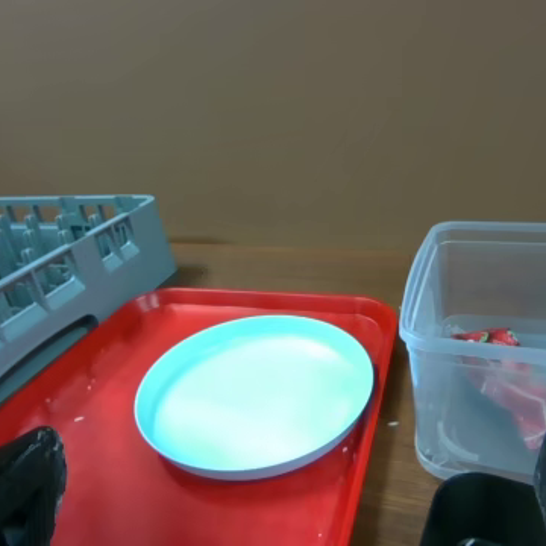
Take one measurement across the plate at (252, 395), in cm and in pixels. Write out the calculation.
True span ~ 17.9 cm
Edge pixels: (139, 427), (371, 368)
Apparent span = sqrt((371 - 139)**2 + (427 - 368)**2) = 239 px
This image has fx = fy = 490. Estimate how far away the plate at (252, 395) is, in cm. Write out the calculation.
Distance = focal length * true span / apparent span = 490 * 17.9 / 239 = 36.7 cm
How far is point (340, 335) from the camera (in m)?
0.429
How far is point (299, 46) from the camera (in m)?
0.558
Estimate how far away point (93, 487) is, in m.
0.328
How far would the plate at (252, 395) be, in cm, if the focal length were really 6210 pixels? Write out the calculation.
Distance = focal length * true span / apparent span = 6210 * 17.9 / 239 = 465.1 cm
